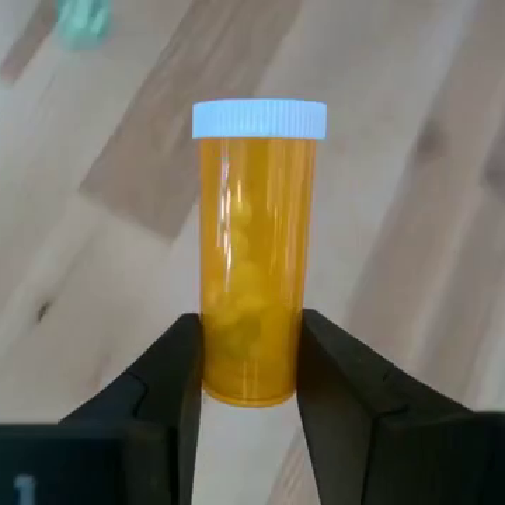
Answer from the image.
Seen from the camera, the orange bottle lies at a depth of 8.2 centimeters.
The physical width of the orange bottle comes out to 2.1 centimeters.
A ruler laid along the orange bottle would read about 6.0 centimeters.
